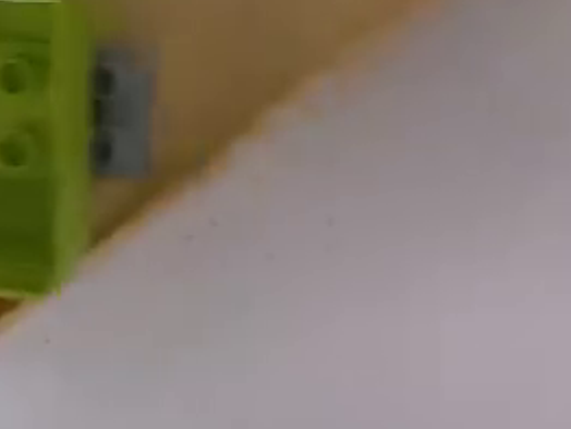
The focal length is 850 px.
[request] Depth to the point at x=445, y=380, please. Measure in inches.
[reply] 8.4 inches from the camera.
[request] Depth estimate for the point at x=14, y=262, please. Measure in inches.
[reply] Roughly 7.2 inches.
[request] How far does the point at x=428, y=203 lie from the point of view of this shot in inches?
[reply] The point at x=428, y=203 sits about 8.0 inches away.
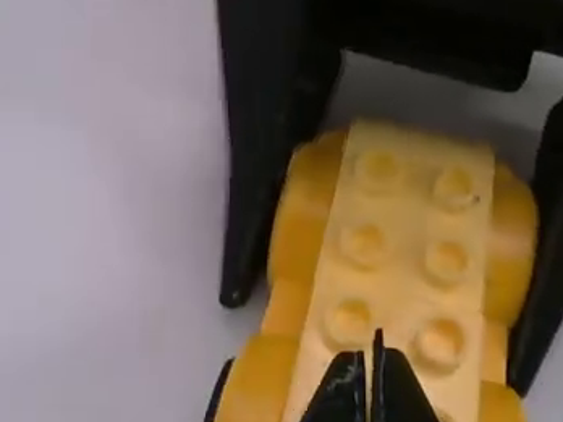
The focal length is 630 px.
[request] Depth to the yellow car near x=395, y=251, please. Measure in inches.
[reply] 4.9 inches from the camera.
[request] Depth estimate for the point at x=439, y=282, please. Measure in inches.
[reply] Roughly 4.7 inches.
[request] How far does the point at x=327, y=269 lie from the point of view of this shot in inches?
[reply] The point at x=327, y=269 sits about 4.8 inches away.
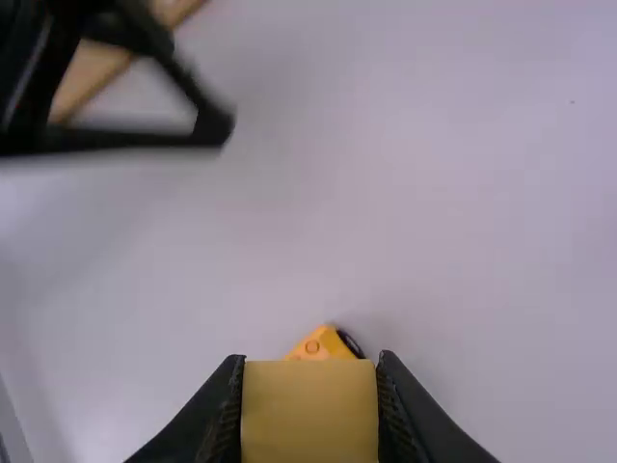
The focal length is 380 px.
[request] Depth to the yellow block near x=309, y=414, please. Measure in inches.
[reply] 3.4 inches from the camera.
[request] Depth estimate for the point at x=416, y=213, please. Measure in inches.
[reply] Roughly 10.8 inches.
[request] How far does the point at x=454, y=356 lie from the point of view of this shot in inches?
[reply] The point at x=454, y=356 sits about 9.9 inches away.
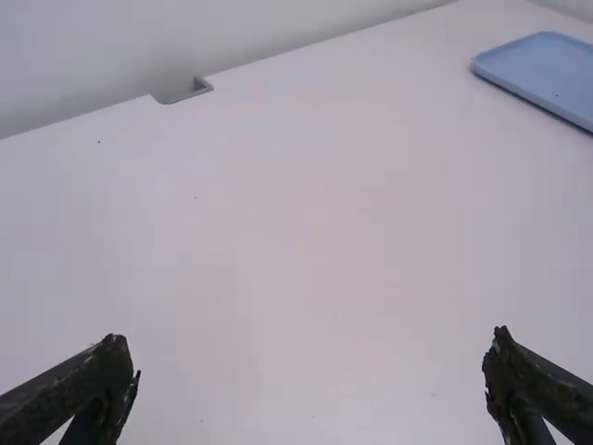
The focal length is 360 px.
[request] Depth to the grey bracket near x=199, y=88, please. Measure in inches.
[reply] 17.2 inches from the camera.
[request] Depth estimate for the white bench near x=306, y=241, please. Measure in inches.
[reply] Roughly 11.3 inches.
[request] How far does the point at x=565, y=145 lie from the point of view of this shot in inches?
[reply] The point at x=565, y=145 sits about 16.5 inches away.
